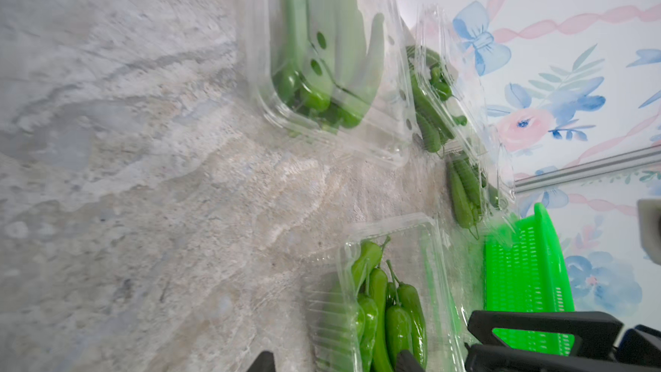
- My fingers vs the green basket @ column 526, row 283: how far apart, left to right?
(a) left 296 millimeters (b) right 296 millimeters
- b
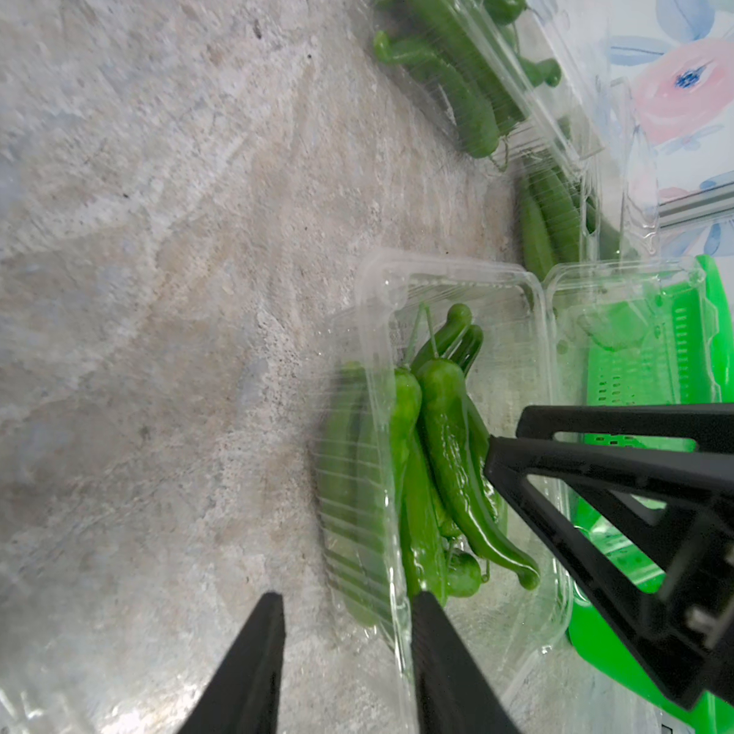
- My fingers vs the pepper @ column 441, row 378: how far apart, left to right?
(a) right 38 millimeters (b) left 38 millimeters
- a
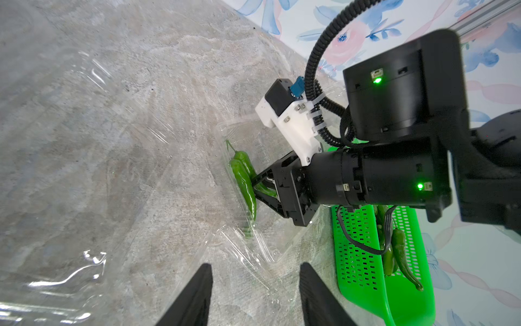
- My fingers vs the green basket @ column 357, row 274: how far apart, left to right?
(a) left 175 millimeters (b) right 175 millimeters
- b
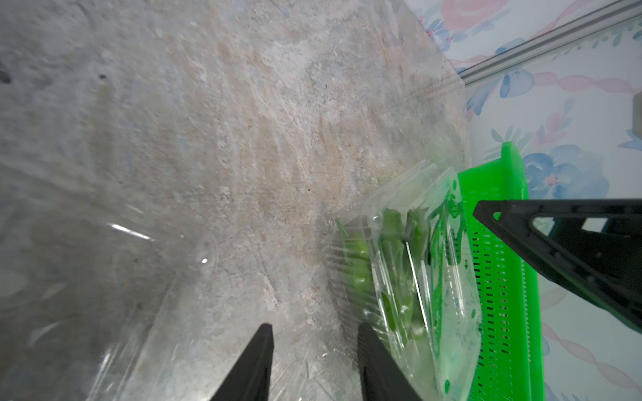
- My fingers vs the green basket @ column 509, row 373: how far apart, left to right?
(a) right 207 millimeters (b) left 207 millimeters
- a
